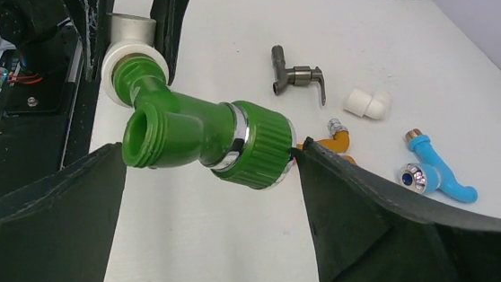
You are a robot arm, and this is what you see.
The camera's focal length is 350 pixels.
Would taping a card over the left half of the image leave the white elbow fitting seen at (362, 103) mostly uncovered?
Yes.
Would the NumPy slice img[:, img.shape[1] // 2:] include the blue faucet?
Yes.
Is the white elbow fitting closer to the image's left edge than to its right edge?
No.
If someone viewed this photo upside down, would the white elbow fitting look higher than the blue faucet to them?
No.
Using top-left origin pixel coordinates, which of the blue faucet or the white elbow fitting has the minimum vertical coordinate?
The white elbow fitting.
In a top-bottom mirrored copy of this photo, which side shows the blue faucet, right or left?
Right.
